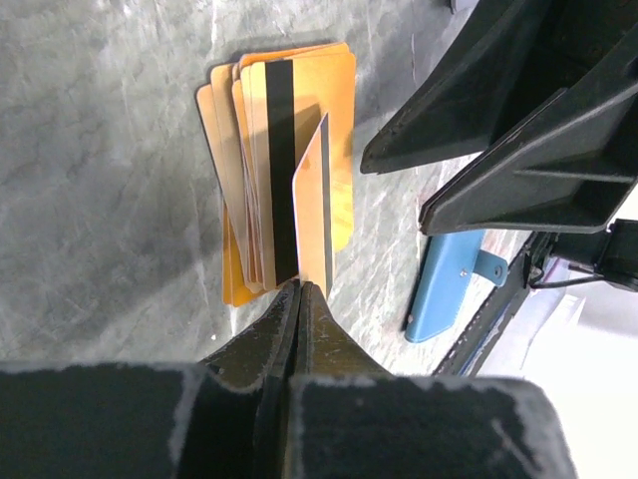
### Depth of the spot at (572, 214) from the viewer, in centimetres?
17 centimetres.

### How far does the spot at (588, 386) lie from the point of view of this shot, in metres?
1.41 metres.

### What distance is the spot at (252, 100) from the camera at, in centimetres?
14 centimetres.

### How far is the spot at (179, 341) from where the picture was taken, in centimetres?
16 centimetres.

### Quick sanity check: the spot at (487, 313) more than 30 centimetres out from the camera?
Yes.

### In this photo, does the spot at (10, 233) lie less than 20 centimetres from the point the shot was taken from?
Yes.

